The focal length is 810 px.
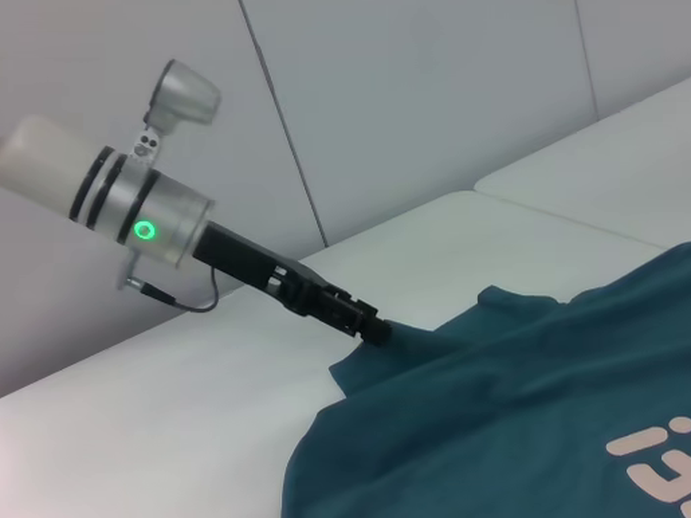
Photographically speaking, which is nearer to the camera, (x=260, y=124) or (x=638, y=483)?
(x=638, y=483)

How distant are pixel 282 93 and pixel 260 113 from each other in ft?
0.101

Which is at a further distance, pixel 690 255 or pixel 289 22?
pixel 289 22

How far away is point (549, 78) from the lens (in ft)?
3.172

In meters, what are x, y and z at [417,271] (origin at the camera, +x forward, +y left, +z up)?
(0.760, -0.068, -0.012)

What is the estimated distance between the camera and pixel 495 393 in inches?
20.65

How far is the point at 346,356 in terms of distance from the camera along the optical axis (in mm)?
657

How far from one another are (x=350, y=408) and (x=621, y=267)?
252 mm

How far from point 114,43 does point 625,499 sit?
0.601 m

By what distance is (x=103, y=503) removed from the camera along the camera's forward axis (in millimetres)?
578

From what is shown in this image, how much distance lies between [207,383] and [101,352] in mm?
214

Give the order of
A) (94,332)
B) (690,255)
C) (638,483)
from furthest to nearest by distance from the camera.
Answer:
(94,332) → (690,255) → (638,483)

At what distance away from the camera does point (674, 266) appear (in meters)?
0.611

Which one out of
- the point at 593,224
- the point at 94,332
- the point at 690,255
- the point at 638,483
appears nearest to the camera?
the point at 638,483

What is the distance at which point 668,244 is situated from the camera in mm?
652

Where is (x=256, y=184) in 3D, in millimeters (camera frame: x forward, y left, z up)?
(867, 94, 79)

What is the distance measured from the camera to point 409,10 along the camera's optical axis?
2.862ft

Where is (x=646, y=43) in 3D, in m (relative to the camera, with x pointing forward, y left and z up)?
(1.008, -0.376, 0.269)

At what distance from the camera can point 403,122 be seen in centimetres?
90.9

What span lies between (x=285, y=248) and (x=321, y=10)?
0.257 m

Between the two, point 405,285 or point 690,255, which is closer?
point 690,255

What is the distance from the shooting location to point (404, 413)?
53.1cm

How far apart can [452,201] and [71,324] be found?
42.3 centimetres
